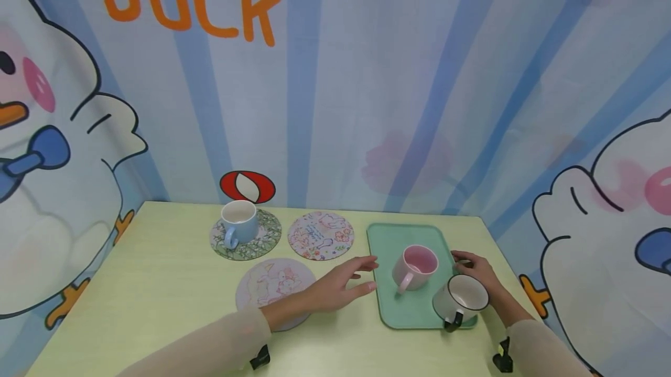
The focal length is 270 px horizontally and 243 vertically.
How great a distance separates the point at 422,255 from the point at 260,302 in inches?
14.61

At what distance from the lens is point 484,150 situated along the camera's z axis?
2.198 feet

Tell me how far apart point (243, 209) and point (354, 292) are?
336mm

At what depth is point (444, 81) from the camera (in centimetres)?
53.3

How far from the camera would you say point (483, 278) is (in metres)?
0.601

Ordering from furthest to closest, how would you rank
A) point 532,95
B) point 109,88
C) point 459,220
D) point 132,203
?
point 459,220, point 132,203, point 532,95, point 109,88

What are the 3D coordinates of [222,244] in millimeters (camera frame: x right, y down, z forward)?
(-277, 149, 659)

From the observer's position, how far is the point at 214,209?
2.472ft

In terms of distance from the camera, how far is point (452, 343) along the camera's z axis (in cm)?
56.6

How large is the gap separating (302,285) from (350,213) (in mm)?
273

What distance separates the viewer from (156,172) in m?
0.677

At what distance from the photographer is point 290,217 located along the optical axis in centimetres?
76.1

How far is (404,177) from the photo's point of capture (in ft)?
2.382

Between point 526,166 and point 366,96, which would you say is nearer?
point 366,96

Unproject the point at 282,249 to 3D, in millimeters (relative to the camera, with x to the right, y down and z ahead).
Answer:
(-135, 169, 675)

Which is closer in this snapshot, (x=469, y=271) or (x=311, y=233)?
(x=469, y=271)

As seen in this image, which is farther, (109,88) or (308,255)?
(308,255)

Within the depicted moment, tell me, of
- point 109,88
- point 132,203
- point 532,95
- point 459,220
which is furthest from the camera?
point 459,220

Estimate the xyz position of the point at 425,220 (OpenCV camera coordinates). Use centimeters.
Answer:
(26.7, 10.7, 81.4)

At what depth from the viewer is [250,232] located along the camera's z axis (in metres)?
0.677

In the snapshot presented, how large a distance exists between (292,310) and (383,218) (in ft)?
1.408

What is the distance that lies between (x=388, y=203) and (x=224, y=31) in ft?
1.948

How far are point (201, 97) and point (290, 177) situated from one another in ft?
0.903
